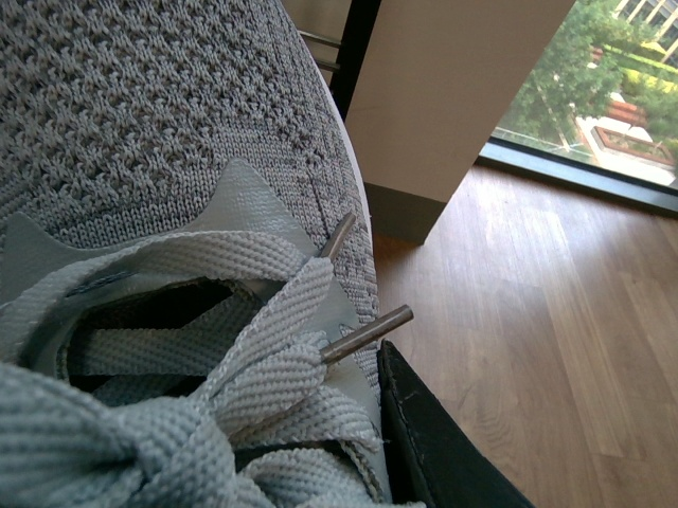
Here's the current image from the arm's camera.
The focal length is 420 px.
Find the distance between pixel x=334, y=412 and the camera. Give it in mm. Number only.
70
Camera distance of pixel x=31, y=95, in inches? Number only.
3.4
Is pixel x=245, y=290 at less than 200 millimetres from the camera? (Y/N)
Y.
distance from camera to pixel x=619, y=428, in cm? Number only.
73.9
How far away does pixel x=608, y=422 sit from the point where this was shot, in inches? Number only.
29.1
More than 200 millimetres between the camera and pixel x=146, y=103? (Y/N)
N.
